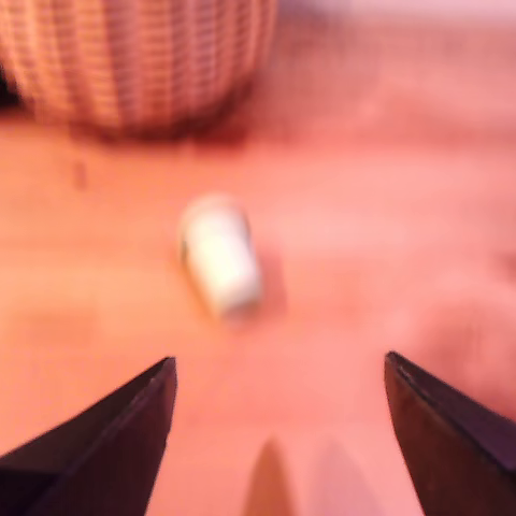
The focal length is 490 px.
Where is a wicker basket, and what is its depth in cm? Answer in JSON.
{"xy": [116, 65], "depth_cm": 27.3}
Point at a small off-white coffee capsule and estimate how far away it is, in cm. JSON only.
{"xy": [216, 249], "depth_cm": 21.8}
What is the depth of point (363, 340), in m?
0.217
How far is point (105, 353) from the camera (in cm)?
21.2
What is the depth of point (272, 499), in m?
0.172
